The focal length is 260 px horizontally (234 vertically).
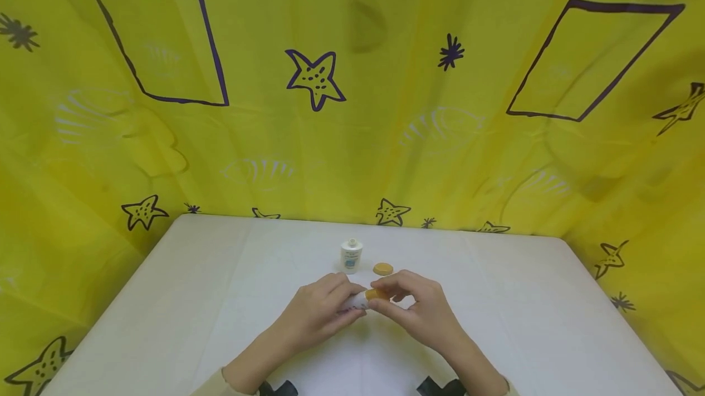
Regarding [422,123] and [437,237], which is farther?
[437,237]

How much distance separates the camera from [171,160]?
1.772 feet

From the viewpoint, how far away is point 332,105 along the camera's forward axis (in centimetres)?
44.2

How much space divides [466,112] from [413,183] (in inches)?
7.60

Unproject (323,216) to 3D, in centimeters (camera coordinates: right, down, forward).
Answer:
(-7.4, 5.4, 67.6)

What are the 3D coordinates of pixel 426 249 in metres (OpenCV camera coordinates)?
(0.180, 0.138, 0.640)

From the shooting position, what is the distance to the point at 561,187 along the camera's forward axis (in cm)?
56.5

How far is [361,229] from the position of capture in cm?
67.9

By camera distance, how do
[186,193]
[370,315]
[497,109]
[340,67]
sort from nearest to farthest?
[340,67] < [497,109] < [370,315] < [186,193]

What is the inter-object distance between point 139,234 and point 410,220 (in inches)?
25.29

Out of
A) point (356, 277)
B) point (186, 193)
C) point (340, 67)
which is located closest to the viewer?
point (340, 67)

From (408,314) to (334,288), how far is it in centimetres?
10.8

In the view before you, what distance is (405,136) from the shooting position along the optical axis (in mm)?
492

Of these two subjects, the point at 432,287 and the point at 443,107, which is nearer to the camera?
the point at 432,287

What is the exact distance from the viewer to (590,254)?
2.115ft

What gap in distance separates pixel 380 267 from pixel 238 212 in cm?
38.7

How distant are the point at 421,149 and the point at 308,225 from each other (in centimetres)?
34.0

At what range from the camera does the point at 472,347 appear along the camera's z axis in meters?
0.34

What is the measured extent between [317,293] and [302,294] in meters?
0.03

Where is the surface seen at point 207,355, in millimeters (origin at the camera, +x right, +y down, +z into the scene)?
(-239, 289, 429)

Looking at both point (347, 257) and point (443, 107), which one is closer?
point (443, 107)

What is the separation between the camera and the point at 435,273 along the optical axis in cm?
58.2

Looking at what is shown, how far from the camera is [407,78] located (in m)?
0.41
